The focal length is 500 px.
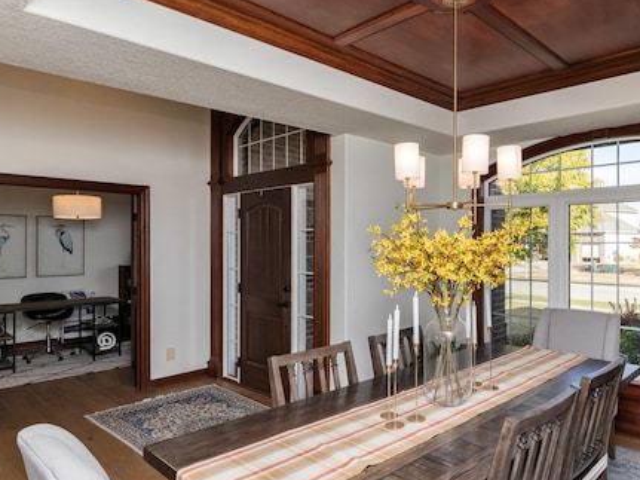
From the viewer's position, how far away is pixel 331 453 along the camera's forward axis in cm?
164

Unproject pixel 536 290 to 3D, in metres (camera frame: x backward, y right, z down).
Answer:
(-4.03, 1.86, 0.43)

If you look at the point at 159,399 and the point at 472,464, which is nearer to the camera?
the point at 472,464

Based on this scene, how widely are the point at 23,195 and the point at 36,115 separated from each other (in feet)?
10.4

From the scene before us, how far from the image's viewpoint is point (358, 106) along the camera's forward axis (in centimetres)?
322

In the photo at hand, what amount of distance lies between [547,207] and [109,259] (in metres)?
6.64

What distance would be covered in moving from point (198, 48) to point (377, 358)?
5.93 feet

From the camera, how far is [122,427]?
4070mm

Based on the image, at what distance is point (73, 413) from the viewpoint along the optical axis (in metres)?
4.49

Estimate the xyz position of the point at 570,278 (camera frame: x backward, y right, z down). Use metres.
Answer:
(-3.82, 2.05, 0.31)

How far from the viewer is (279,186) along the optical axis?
4730 millimetres

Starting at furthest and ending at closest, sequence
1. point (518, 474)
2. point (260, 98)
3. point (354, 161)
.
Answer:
point (354, 161)
point (260, 98)
point (518, 474)

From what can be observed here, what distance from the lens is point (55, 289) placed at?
25.1 feet

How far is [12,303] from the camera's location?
7.03 meters

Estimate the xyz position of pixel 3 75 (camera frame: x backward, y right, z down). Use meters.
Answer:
(-4.61, -2.61, -1.36)

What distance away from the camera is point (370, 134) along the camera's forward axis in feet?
13.0

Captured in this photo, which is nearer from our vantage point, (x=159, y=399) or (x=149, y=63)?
(x=149, y=63)

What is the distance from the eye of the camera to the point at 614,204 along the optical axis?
142 inches

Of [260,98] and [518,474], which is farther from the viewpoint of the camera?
[260,98]

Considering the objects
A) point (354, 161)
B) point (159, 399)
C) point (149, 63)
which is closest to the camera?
point (149, 63)

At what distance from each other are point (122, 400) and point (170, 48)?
357 centimetres

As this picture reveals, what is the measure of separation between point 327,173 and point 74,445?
3.08m

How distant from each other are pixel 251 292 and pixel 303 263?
0.83m
